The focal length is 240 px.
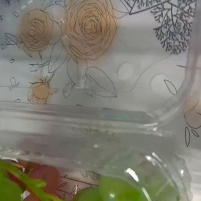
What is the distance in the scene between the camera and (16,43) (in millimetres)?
199

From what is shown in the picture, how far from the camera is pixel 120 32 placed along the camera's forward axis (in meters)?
0.152

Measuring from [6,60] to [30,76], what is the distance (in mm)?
24

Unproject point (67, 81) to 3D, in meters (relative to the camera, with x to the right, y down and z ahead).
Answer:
(-0.019, -0.011, 0.174)

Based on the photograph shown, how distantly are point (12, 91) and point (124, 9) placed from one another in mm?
102

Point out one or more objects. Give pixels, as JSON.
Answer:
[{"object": "clear thin-plastic clamshell container", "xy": [171, 167]}]

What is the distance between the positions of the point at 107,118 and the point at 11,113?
0.080m

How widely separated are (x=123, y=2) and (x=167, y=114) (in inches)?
2.70

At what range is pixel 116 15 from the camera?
0.154 m

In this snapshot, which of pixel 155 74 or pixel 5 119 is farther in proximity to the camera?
pixel 5 119

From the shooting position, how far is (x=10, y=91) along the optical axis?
0.203 m

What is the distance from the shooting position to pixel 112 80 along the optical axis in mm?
156

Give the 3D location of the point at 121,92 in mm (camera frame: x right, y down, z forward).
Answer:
(14, -4, 152)

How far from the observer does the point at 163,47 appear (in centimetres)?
13.7

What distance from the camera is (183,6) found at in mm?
130

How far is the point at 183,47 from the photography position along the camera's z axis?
0.426 feet

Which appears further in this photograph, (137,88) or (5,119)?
(5,119)
